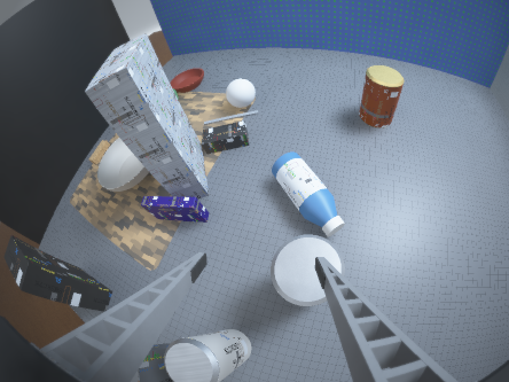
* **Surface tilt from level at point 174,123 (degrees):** 90°
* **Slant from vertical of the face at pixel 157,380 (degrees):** 0°
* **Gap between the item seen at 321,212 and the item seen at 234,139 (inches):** 4 inches
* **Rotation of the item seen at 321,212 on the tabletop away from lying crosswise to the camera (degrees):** 63°
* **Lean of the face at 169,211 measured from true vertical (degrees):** 2°
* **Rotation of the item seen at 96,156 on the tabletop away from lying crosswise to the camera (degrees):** 71°
